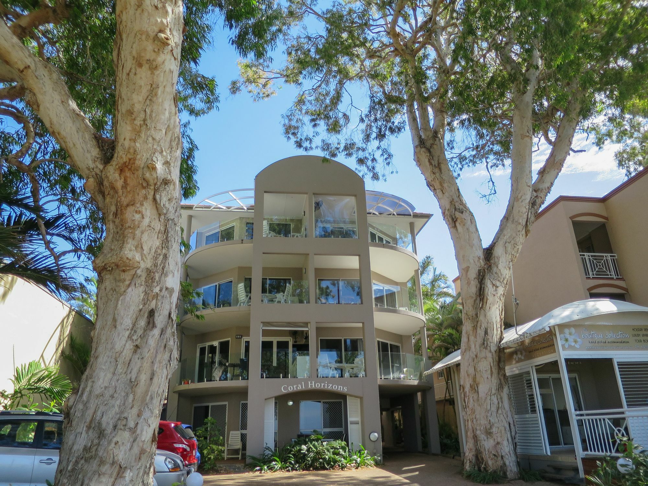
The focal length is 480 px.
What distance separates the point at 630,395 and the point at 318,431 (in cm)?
1040

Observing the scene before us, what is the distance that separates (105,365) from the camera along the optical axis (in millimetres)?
3730

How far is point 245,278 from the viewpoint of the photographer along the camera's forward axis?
2069cm

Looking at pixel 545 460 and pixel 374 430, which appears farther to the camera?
pixel 374 430

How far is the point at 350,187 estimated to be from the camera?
20.3m

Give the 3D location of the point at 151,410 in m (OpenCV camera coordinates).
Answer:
(-1.34, 1.31, 3.76)

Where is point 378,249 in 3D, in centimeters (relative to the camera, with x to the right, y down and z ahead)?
(226, 27, 2000)

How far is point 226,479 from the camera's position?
12969 millimetres

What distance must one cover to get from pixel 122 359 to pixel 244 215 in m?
18.2

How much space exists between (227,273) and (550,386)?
525 inches

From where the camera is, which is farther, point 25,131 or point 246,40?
point 246,40

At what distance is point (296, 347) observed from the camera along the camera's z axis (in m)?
19.4

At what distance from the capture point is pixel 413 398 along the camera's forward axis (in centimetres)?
2097

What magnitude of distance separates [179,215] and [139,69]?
4.72 feet

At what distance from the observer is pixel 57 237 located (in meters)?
6.46

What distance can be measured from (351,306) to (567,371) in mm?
7435

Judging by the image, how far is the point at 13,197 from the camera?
6051 millimetres

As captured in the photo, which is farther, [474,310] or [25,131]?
[474,310]

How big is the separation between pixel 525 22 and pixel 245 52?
6500 millimetres

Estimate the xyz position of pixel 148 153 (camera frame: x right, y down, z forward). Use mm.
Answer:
(-1603, -820, 4406)

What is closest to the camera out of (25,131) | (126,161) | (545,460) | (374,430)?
(126,161)

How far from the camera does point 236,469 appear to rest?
15.1 m

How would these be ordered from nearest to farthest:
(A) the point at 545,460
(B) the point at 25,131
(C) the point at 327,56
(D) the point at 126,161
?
1. (D) the point at 126,161
2. (B) the point at 25,131
3. (A) the point at 545,460
4. (C) the point at 327,56
